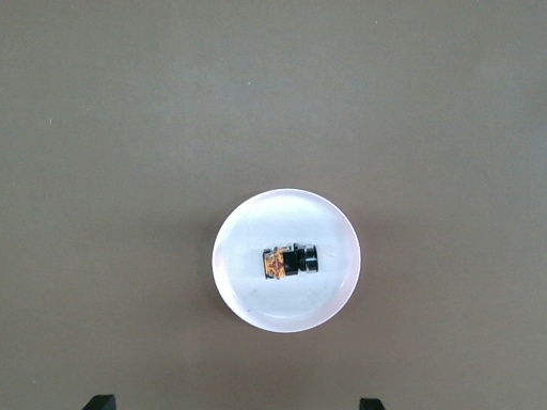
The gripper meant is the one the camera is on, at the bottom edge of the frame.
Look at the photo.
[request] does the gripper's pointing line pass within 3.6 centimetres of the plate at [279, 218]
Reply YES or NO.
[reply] NO
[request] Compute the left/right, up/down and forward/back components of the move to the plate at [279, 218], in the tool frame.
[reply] 2.7 centimetres right, 6.8 centimetres up, 36.3 centimetres forward
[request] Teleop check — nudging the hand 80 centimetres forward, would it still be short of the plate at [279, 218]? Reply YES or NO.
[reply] NO
